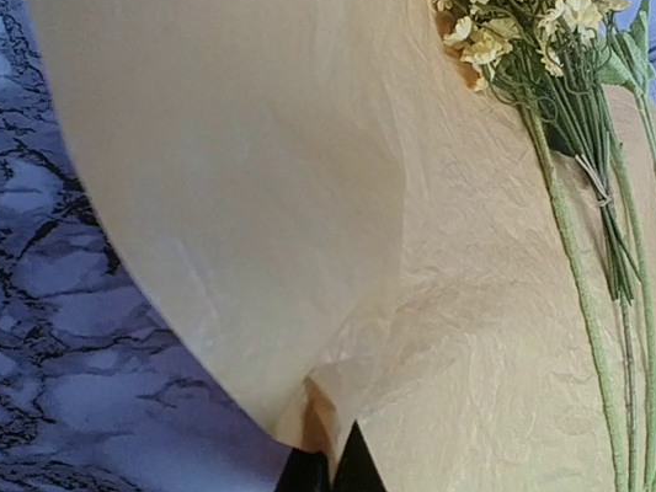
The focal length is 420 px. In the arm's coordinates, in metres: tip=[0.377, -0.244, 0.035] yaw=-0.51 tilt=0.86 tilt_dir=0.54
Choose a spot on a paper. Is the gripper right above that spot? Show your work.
Paper: pixel (328, 213)
Where the gripper would land: (283, 404)
Offset right in the picture ≈ 0.015 m
Offset up in the picture ≈ 0.062 m
Picture right, in the arm's axes = (cos(yaw), sin(yaw)) = (cos(-0.51), sin(-0.51)) = (0.873, -0.488)
Picture up, in the arm's axes = (-sin(yaw), cos(yaw)) = (0.488, 0.873)
Move = offset right * picture right + offset up * picture up = 0.015 * (0.873, -0.488) + 0.062 * (0.488, 0.873) = (0.043, 0.047) m
Goal = tip + move = (0.377, -0.244) + (0.043, 0.047) = (0.420, -0.197) m
Distance to move = sqrt(0.043^2 + 0.047^2) = 0.064 m
Lined up (within 0.02 m)? 0.064 >= 0.02, so no
